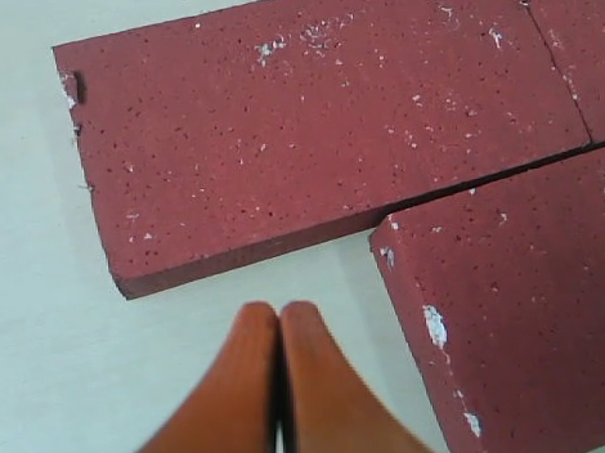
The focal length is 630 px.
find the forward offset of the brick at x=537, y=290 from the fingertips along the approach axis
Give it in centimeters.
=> The brick at x=537, y=290 is 14.5 cm ahead.
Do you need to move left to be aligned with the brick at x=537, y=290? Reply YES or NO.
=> NO
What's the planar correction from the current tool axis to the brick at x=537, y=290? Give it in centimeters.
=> Shift 11.5 cm to the right and 7.1 cm down.
